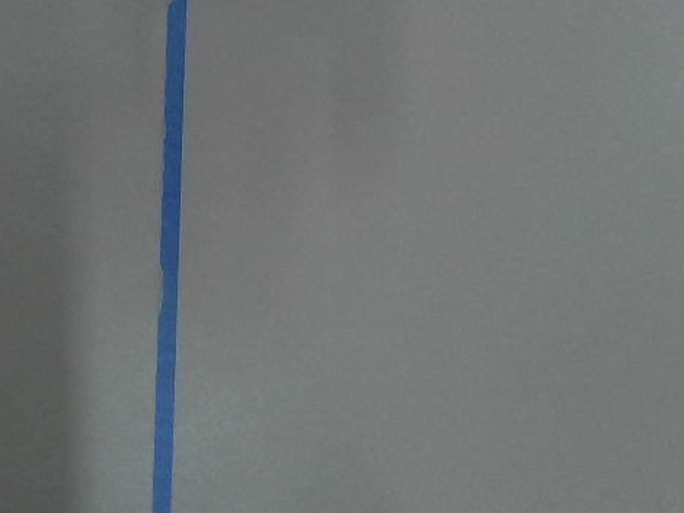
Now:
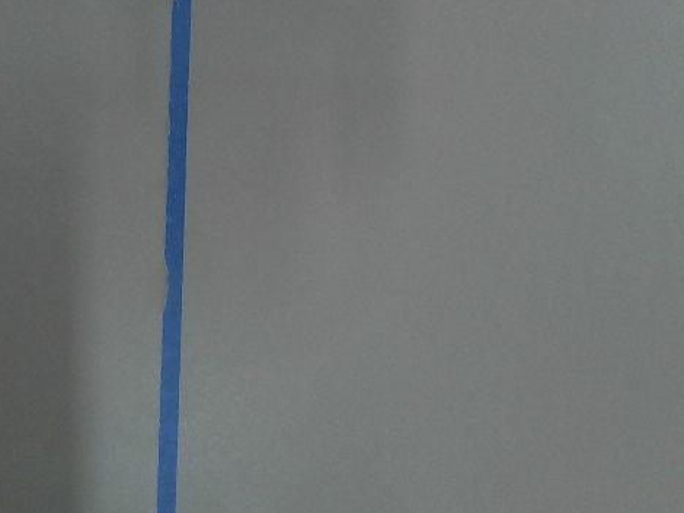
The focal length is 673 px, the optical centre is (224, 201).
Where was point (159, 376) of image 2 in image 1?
[154, 379]
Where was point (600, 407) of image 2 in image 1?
[594, 410]
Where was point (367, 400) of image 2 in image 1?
[362, 403]
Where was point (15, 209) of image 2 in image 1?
[10, 212]
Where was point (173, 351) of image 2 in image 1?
[169, 355]
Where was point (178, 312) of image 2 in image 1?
[173, 315]
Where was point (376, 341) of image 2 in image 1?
[371, 344]
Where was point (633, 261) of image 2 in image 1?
[627, 265]
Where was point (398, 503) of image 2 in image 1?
[392, 506]
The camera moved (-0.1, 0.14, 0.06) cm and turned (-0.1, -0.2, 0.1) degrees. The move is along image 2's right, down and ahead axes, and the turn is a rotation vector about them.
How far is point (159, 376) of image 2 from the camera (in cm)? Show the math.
In image 1: (154, 379)
Lens distortion: small
Corrected for the turn = (154, 379) rotated by (0.1, 0.2, -0.1) degrees = (157, 378)
Parallax in x = 157 - 159 = -2 px, too small to triangulate
Depth ≈ 35.1 cm
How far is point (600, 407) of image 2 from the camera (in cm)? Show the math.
In image 1: (594, 410)
Lens distortion: small
Corrected for the turn = (594, 410) rotated by (0.1, 0.2, -0.1) degrees = (597, 408)
Parallax in x = 597 - 600 = -3 px, too small to triangulate
Depth ≈ 36.4 cm
